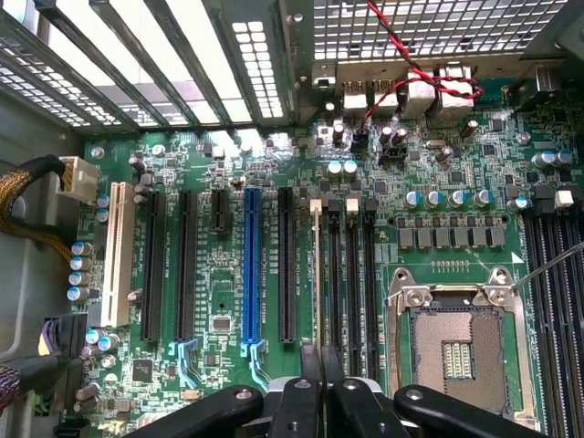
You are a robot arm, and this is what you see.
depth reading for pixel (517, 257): 8.1 in
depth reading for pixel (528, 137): 8.6 in
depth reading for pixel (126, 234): 8.6 in
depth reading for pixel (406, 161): 8.7 in
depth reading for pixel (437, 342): 7.9 in
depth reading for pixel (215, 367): 8.3 in
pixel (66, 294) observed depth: 8.7 in
